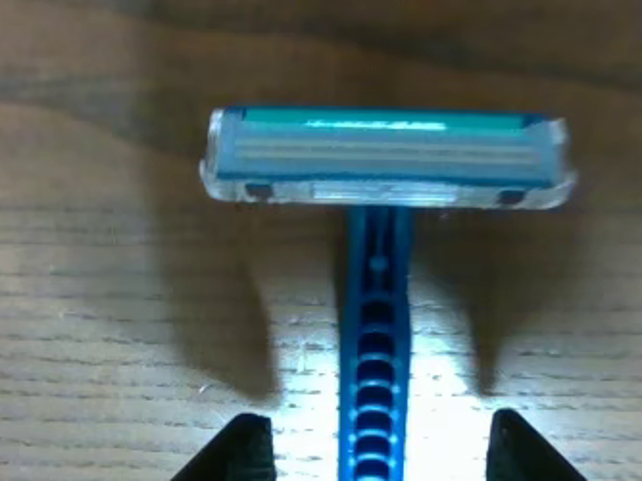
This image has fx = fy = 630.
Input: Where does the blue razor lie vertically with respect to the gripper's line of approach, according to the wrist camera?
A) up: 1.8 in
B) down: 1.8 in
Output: A
